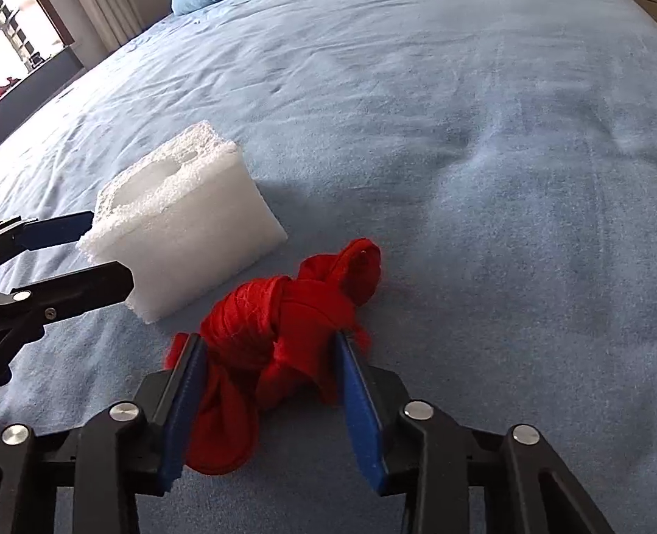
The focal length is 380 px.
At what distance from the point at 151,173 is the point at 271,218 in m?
0.07

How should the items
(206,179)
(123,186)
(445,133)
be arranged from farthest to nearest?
(445,133) → (123,186) → (206,179)

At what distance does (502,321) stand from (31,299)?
0.583 ft

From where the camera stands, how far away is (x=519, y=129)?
19.6cm

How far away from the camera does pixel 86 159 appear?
40.0cm

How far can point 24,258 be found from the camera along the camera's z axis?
0.929ft

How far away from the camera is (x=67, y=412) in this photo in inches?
5.97

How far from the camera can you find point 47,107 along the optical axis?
3.514ft

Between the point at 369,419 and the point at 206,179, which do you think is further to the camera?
the point at 206,179

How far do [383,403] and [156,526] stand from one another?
0.10 meters

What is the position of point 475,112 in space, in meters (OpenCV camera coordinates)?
(0.101, -0.099, 0.219)

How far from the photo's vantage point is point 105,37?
158.7 cm

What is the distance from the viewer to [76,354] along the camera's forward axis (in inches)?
6.91

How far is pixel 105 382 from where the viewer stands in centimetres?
15.7

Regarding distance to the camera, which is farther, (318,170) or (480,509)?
(318,170)

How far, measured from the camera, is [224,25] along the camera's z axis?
26.68 inches

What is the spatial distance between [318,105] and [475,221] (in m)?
0.17

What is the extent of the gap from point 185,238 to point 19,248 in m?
0.13

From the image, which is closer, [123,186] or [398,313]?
[398,313]

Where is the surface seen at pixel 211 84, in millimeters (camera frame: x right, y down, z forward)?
(-139, -227, 408)

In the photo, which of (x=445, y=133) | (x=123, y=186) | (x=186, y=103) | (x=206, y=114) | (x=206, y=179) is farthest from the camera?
(x=186, y=103)

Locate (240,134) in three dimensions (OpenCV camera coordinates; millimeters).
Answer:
(-70, -109, 287)
